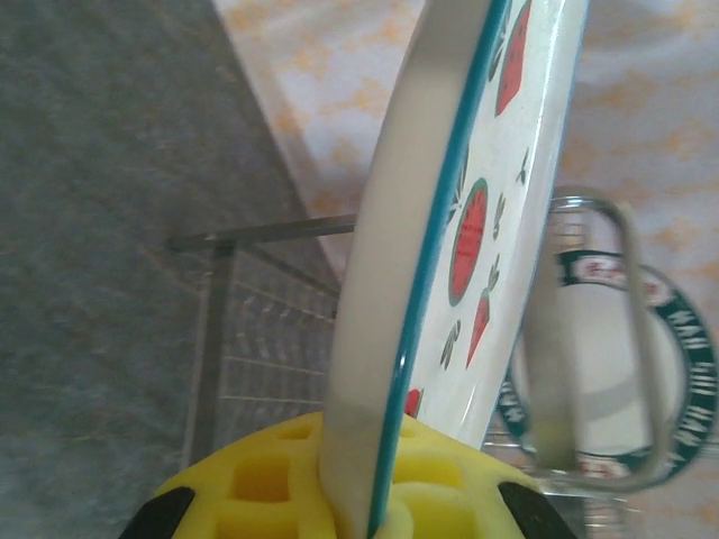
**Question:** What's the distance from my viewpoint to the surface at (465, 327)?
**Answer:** 158 millimetres

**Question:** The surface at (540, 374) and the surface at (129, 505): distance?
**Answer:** 359 millimetres

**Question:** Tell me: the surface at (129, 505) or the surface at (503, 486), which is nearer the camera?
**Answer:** The surface at (503, 486)

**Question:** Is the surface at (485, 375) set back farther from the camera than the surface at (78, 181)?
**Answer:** No

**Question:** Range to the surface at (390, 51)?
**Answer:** 552 millimetres

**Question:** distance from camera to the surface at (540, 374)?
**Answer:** 296 millimetres

